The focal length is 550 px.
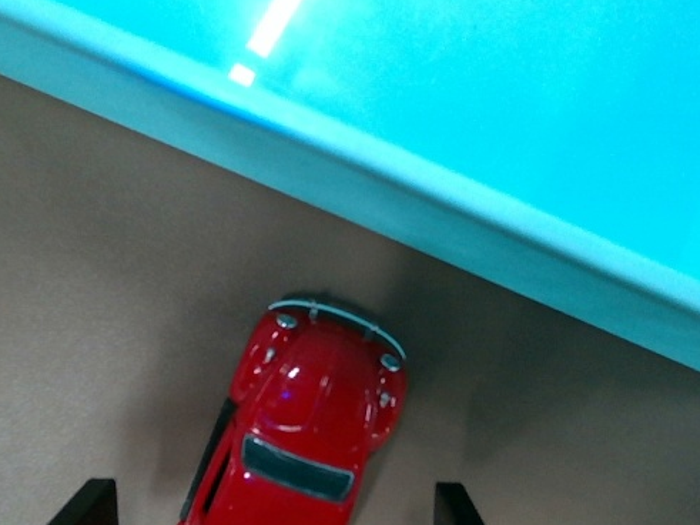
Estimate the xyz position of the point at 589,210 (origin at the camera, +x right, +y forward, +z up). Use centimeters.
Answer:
(7.7, 18.3, 1.6)

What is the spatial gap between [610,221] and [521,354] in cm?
5.2

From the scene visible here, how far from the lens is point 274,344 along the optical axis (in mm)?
153

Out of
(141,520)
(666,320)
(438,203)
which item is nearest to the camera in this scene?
(438,203)

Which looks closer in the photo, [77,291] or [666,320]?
[666,320]

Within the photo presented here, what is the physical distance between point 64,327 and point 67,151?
0.053 meters

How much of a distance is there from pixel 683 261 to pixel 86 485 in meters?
0.193

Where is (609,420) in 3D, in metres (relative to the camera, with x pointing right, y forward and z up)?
(0.085, 0.182, -0.052)

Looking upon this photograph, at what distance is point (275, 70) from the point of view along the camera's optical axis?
170mm

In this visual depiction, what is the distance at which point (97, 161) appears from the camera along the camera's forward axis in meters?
0.164

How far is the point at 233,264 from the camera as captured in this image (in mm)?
168

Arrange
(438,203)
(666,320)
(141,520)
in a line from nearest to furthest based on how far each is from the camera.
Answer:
(438,203) → (666,320) → (141,520)

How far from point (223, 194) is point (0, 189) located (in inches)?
2.61

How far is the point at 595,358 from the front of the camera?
18.3 centimetres

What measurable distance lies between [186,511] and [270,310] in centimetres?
6.4

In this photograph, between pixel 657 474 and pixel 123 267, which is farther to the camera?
pixel 657 474

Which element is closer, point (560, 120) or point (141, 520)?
point (141, 520)

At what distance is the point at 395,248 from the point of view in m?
0.175

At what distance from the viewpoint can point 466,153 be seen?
178mm

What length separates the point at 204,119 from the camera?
0.088 m

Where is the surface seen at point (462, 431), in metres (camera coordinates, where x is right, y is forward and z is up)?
(0.036, 0.176, -0.054)

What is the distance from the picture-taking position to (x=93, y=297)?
0.531ft

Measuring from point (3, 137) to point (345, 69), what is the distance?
0.345ft
